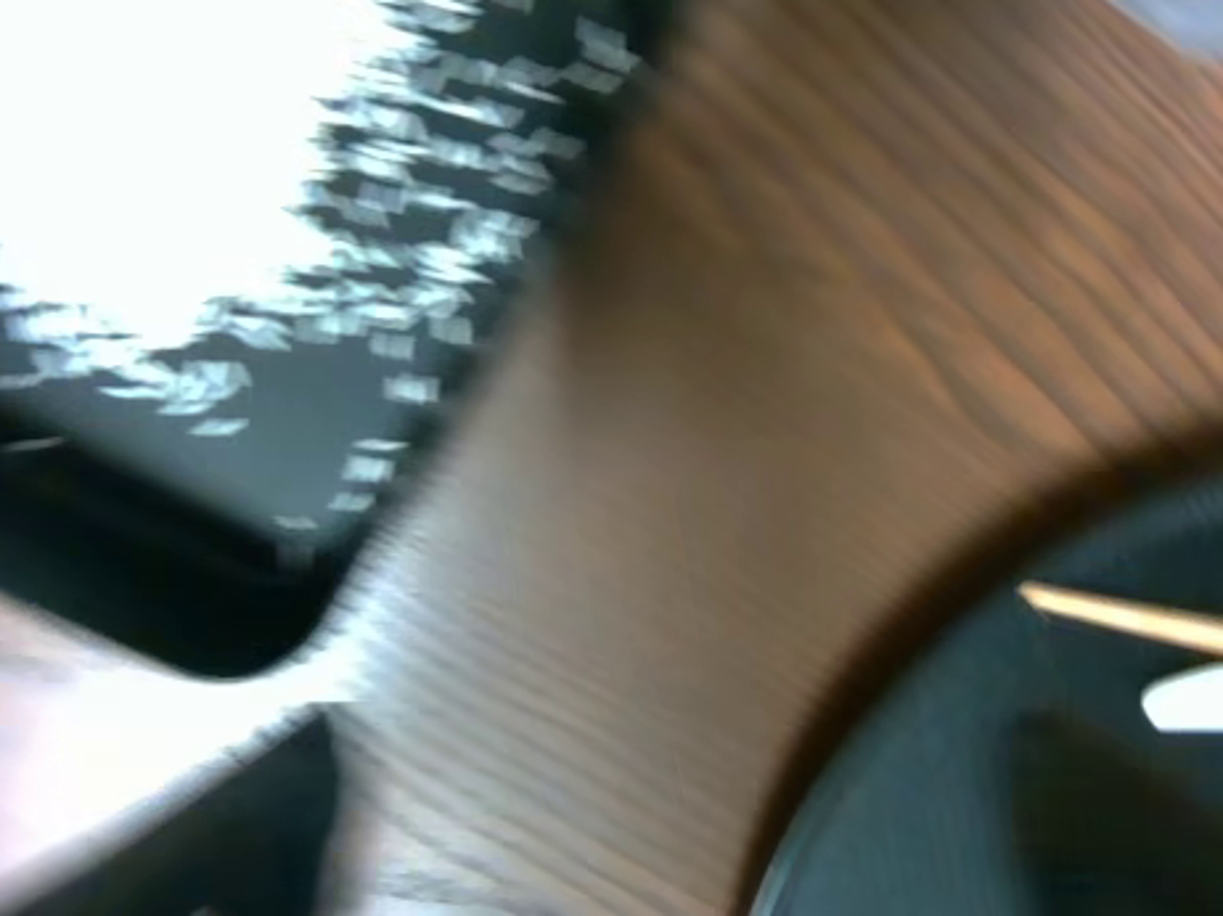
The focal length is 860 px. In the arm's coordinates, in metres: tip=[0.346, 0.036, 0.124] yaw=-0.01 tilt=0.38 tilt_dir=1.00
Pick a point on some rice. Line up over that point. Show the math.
Rice: pixel (117, 123)
Going straight down, the gripper lands at: (569, 500)
Gap right in the image ≈ -0.099 m
Gap up in the image ≈ 0.089 m
Image right, in the arm's axes = (cos(yaw), sin(yaw)) = (cos(-0.01), sin(-0.01)) = (1.000, -0.010)
Image up, in the arm's axes = (-sin(yaw), cos(yaw)) = (0.010, 1.000)
Move = gap right × image right + gap up × image up = -0.099 × (1.000, -0.010) + 0.089 × (0.010, 1.000) = (-0.098, 0.090) m
Target = tip + move = (0.346, 0.036) + (-0.098, 0.090) = (0.248, 0.126) m
Length of the move = √((-0.098)² + 0.090²) = 0.133 m
Lined up before the move (within 0.02 m)? 0.133 ≥ 0.02, so no
